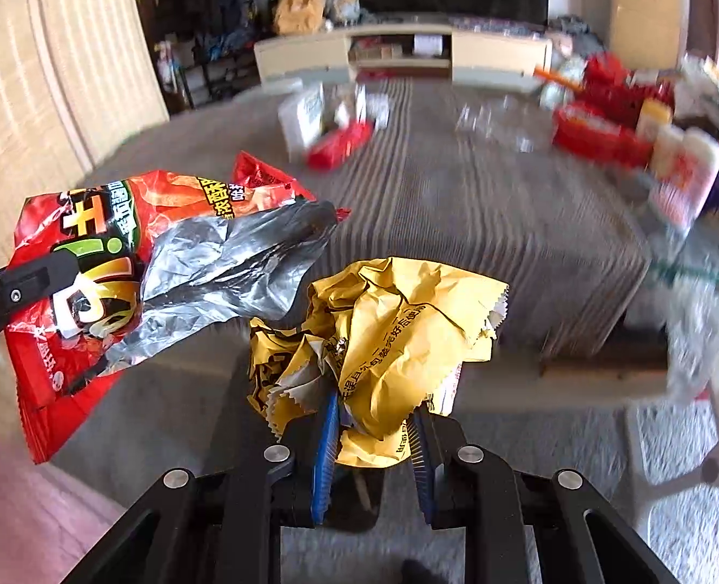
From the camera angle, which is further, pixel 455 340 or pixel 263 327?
pixel 263 327

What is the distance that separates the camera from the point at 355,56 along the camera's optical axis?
1.37 meters

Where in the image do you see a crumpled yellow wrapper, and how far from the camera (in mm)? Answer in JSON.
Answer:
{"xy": [397, 334], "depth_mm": 116}

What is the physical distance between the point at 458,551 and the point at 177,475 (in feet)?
1.64

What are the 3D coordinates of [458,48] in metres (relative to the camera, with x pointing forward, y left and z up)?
(1.188, -0.440, 1.127)

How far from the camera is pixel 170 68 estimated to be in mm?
1644

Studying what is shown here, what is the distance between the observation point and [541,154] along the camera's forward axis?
32.7 centimetres

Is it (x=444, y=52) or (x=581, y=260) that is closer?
(x=581, y=260)

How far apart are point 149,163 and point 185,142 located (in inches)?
2.95

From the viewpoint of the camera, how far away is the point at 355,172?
1.054 ft

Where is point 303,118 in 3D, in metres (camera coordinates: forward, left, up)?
(0.336, 0.064, 0.195)

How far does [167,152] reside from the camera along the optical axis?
486 millimetres

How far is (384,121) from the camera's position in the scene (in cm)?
40.3

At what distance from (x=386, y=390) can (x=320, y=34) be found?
5.713 feet

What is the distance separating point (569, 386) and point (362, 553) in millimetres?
438

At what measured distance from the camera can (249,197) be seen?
182 mm

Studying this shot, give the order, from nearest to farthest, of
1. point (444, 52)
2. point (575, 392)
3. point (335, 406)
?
point (335, 406) < point (575, 392) < point (444, 52)

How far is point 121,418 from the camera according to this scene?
0.57 metres
